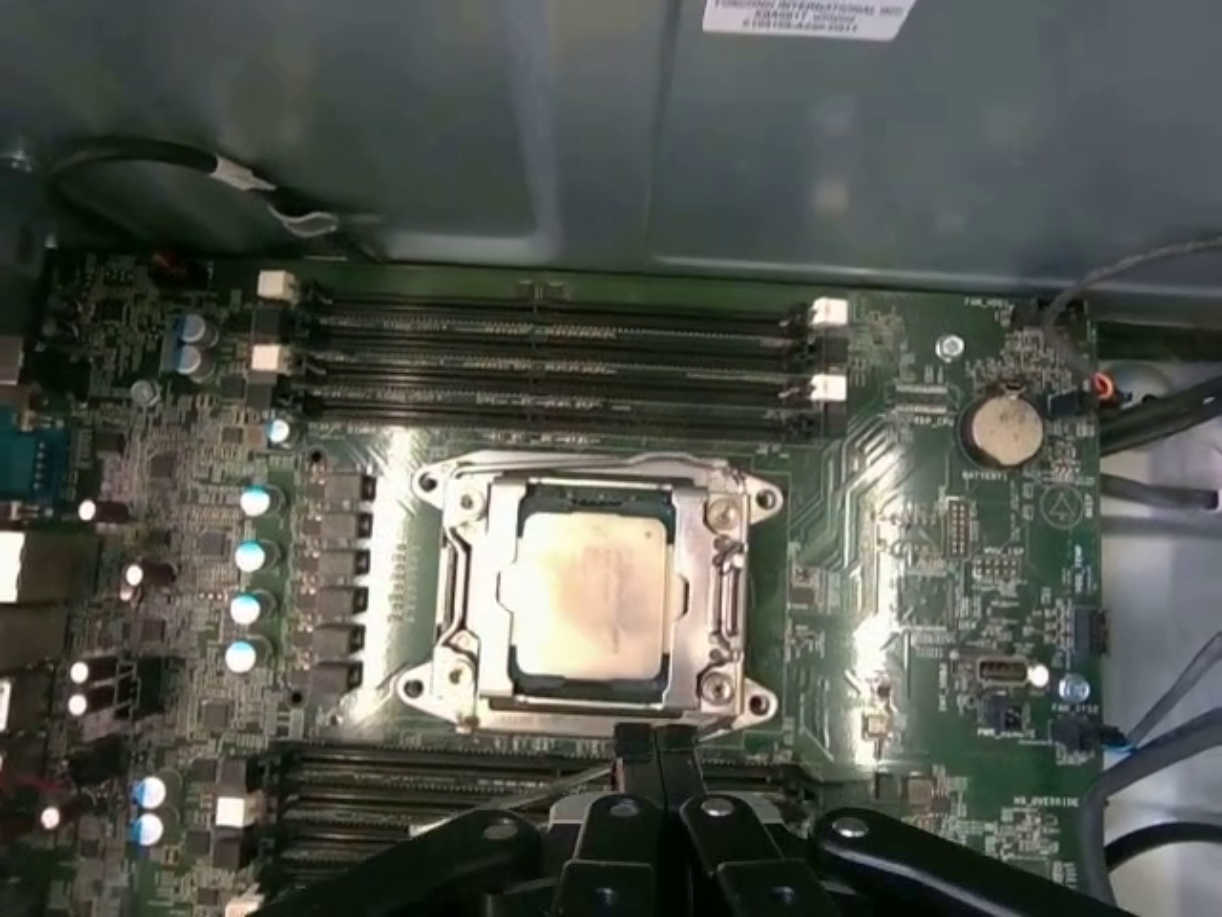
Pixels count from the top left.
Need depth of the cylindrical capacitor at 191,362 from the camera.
approximately 20.4 centimeters

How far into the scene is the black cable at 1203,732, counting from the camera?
approximately 16.7 centimeters

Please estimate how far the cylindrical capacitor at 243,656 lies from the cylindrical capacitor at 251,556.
approximately 2.6 centimeters

